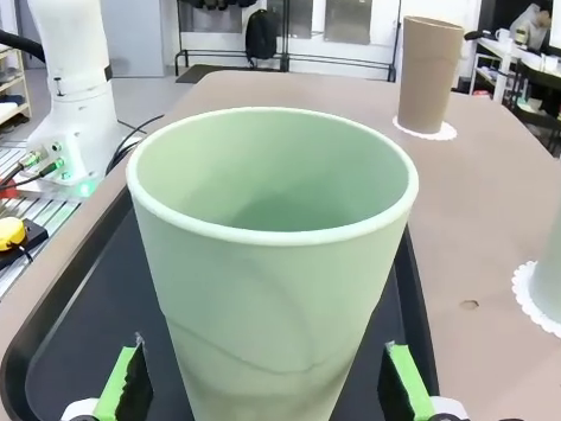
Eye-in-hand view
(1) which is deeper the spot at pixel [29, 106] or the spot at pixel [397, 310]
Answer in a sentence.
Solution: The farther one is the spot at pixel [29, 106].
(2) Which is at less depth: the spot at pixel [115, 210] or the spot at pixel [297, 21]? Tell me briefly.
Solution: The spot at pixel [115, 210], I think.
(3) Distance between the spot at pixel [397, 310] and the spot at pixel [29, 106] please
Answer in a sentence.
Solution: I get 133.5 in.
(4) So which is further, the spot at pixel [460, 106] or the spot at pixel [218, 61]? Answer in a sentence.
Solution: The spot at pixel [218, 61] sits farther back.
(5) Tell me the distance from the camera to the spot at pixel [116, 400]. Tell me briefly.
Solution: Maybe 3.9 in.
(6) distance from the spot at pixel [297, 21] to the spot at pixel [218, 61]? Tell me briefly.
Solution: Looks like 33.1 in.
